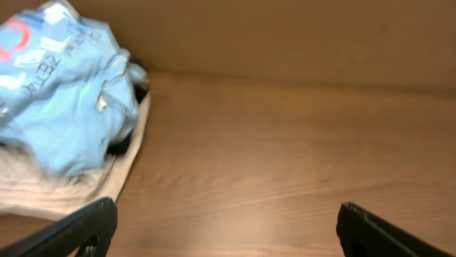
Compared with the jaws, is the pale blue fabric at (68, 104) on the left or the right? -> left
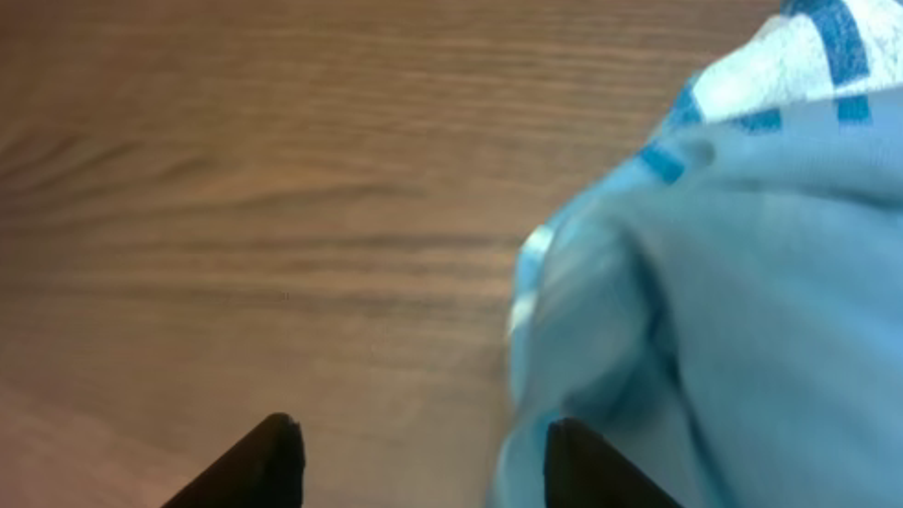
Compared with the jaws, is the pale blue fabric at (764, 308) on the left or the right? -> right
